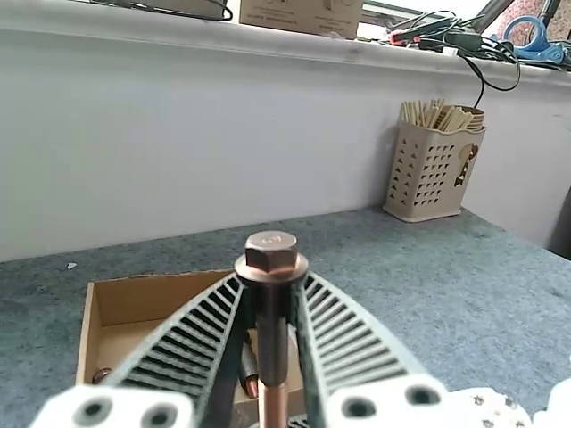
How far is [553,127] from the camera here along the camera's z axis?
919 mm

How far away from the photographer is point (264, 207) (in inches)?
23.73

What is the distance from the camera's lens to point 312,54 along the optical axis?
1.675 feet

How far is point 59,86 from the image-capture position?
0.41m

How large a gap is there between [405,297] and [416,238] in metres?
0.17

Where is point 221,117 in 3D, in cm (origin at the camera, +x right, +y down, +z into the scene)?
(-8.0, -12.2, 50.7)

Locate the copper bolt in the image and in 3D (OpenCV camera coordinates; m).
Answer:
(272, 342), at (-0.004, 0.037, 0.116)

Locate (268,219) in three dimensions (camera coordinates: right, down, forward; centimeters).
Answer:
(-2.7, 0.9, 61.5)

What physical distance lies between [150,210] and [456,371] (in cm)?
38.9

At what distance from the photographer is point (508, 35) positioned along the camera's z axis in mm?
960

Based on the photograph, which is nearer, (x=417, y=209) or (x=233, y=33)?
(x=233, y=33)

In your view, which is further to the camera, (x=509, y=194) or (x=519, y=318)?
(x=509, y=194)

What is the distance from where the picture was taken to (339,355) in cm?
8.9

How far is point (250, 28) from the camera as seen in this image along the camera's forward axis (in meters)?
0.45

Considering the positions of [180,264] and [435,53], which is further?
[435,53]

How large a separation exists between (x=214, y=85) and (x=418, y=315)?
35.9cm

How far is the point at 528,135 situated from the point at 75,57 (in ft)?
2.88

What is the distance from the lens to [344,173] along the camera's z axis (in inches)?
25.93
